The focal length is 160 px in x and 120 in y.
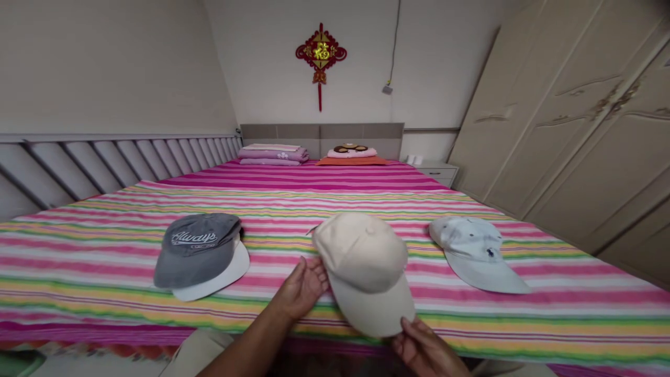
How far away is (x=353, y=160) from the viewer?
1.71 m

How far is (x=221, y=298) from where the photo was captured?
1.224 ft

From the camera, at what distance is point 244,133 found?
218.0 centimetres

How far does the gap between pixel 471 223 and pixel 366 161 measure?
1.33 meters

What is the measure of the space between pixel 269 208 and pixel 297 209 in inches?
5.25

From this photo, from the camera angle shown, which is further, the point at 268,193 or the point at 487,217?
the point at 268,193

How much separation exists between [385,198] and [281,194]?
571mm

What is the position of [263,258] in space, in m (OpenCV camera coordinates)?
(-0.185, 0.259, 0.472)

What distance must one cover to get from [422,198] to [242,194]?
986 millimetres

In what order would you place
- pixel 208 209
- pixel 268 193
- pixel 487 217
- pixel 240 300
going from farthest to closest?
1. pixel 268 193
2. pixel 208 209
3. pixel 487 217
4. pixel 240 300

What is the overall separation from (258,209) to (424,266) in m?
0.67

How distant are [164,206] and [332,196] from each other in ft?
2.79

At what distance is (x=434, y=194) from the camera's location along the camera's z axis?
929mm

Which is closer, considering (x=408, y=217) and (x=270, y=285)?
(x=270, y=285)

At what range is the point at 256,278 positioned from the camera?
0.41 meters

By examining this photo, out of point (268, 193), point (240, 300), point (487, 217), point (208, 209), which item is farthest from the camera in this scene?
point (268, 193)

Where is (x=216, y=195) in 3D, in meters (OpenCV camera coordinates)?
(-0.625, 0.041, 0.924)

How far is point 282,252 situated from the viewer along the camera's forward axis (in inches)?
19.50

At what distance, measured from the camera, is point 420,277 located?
1.342 feet

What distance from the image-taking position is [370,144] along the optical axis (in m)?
2.05

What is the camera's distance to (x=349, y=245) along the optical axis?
0.909 feet

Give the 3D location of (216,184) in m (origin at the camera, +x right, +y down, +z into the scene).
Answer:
(-0.747, -0.057, 1.110)

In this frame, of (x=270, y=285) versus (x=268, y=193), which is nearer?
(x=270, y=285)
